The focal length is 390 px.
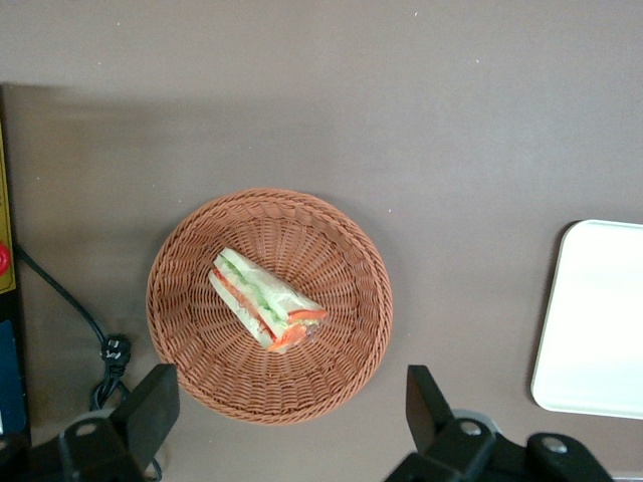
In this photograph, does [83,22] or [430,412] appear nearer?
[430,412]

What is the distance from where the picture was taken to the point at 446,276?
0.510 m

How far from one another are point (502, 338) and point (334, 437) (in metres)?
0.270

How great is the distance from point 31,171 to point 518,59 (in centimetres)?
62.0

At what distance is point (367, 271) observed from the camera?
1.525 ft

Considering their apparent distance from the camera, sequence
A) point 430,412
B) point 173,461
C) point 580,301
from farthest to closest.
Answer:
1. point 173,461
2. point 580,301
3. point 430,412

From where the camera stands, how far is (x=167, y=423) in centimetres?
14.0

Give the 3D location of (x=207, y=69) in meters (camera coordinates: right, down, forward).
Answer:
(-0.142, -0.214, 0.471)

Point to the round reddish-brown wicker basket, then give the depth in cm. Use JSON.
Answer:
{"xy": [192, 373], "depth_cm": 48.9}

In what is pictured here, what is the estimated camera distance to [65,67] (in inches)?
18.54

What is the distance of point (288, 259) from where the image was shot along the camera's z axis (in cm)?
49.4

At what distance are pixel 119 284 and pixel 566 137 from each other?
603mm

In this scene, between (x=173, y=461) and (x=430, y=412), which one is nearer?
(x=430, y=412)

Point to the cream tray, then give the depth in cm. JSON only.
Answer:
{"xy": [598, 321], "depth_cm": 51.4}

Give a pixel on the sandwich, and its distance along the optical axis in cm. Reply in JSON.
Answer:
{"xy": [263, 302], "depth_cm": 41.5}

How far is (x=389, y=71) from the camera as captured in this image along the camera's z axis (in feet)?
1.544

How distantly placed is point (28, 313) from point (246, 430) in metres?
0.333

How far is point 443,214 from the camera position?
0.497 meters

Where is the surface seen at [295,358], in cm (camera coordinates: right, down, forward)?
(-3.8, 15.0, 51.6)

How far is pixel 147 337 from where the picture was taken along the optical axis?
20.62 inches
